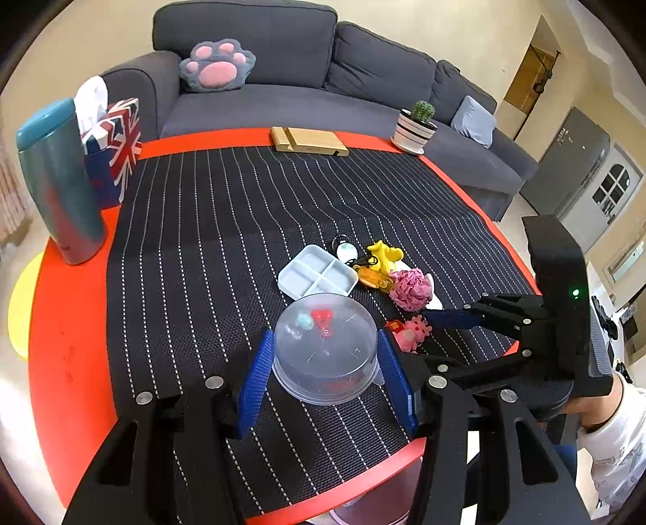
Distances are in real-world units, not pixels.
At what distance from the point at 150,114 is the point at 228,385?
24.81 inches

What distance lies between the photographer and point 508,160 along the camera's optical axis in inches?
50.37

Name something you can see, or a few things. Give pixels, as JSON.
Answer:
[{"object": "clear round plastic container", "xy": [325, 347]}, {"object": "teal tumbler", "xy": [60, 181]}]

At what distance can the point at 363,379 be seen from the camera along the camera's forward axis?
0.112 metres

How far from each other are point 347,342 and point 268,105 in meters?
0.753

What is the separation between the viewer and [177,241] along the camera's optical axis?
8.05 inches

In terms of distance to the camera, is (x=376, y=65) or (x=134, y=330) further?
(x=376, y=65)

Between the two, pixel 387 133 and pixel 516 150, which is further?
pixel 516 150

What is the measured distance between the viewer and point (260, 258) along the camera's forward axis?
0.221m

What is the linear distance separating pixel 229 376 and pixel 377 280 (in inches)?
6.75

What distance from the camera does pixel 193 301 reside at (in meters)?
0.180

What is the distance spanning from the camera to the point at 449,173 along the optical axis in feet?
3.051

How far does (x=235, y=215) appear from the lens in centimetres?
24.9

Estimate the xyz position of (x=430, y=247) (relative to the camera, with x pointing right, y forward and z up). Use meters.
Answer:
(0.138, 0.306, 0.035)

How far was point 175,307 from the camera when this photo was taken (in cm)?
17.2

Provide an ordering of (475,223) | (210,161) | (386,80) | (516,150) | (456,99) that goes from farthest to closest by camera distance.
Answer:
(516,150) → (456,99) → (386,80) → (475,223) → (210,161)

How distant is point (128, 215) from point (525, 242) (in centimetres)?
238.1

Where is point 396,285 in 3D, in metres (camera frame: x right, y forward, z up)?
(0.065, 0.222, -0.010)
